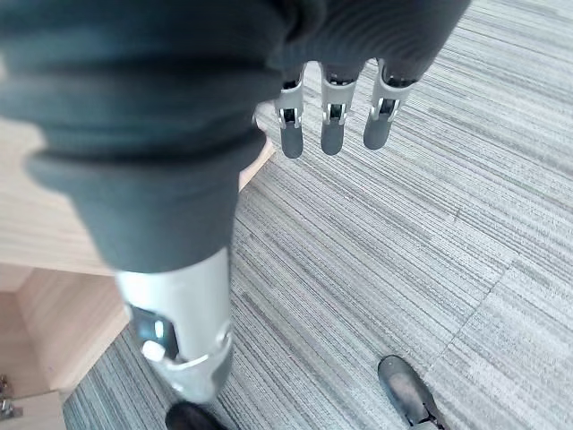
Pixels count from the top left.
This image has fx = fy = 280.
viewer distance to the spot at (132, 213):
57 millimetres.
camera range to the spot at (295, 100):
151 millimetres.
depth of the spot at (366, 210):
580 millimetres.
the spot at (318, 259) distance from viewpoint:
576 millimetres.
